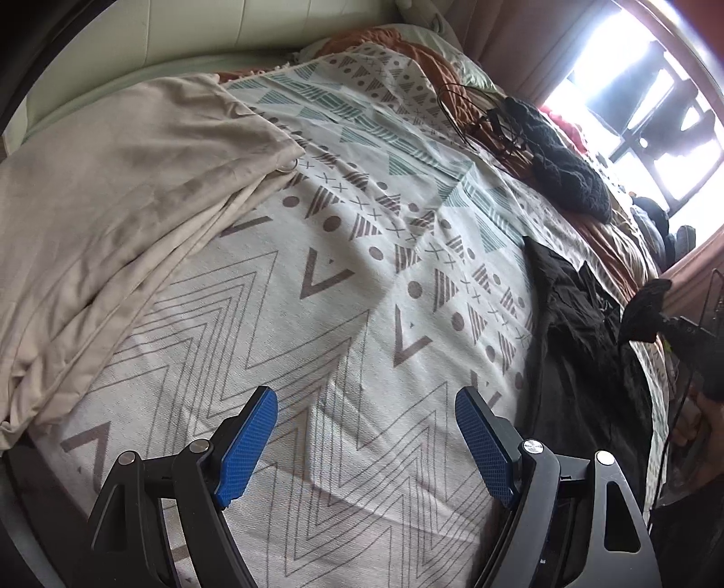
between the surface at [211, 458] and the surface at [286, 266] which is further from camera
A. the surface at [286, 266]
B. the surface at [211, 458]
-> A.
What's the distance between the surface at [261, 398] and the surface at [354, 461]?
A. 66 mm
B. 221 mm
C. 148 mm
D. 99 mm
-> A.
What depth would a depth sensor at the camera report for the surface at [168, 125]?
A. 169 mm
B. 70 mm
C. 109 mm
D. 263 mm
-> A.
